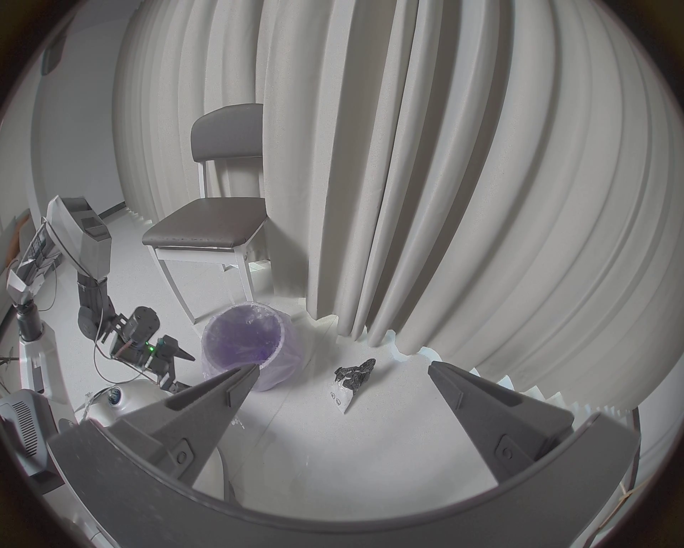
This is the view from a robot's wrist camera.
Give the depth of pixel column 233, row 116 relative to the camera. The depth is 49.1 cm.
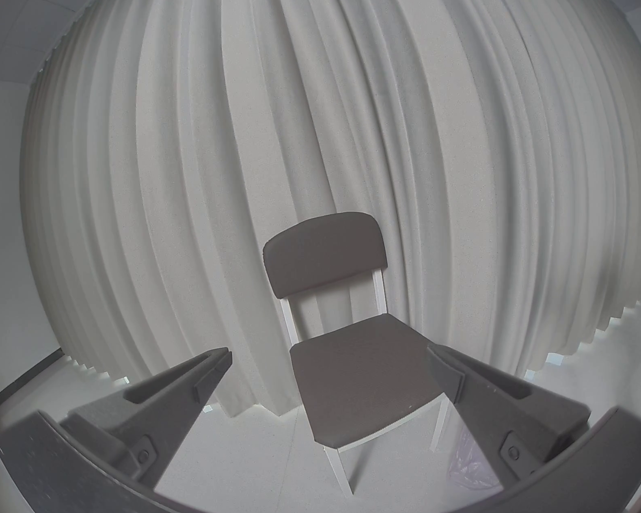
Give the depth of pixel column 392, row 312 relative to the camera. The depth is 74.0 cm.
